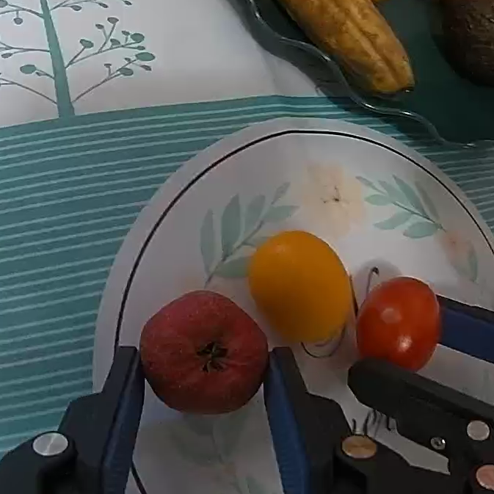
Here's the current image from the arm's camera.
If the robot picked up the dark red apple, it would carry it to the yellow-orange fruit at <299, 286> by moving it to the right in the frame.
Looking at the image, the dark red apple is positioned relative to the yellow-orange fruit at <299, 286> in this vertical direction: down.
